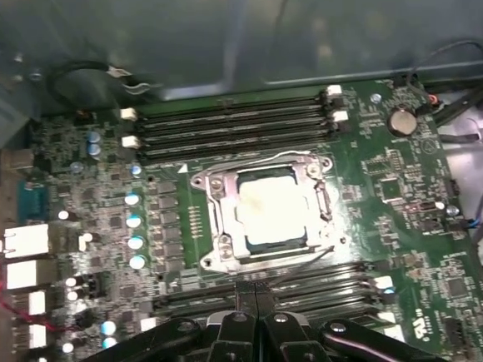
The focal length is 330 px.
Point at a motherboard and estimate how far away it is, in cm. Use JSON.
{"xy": [155, 204], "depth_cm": 22.6}
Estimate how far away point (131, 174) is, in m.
0.229
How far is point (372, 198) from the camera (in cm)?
23.9
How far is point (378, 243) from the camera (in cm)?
23.1
